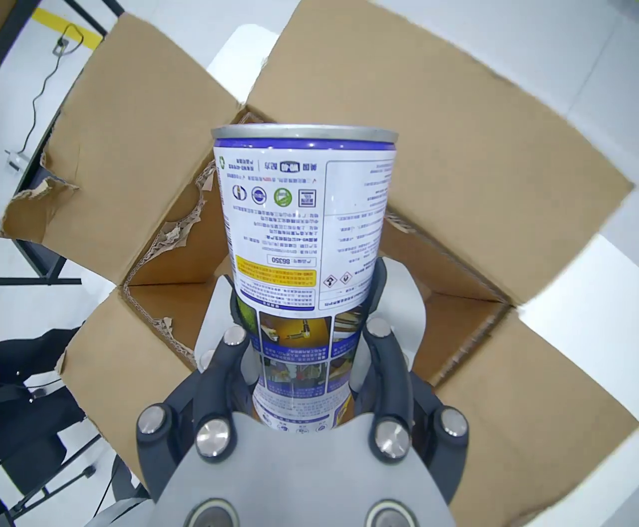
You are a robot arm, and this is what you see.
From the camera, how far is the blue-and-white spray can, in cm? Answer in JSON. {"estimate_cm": 7.1}
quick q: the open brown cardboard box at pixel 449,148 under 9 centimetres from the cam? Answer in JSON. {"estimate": false}
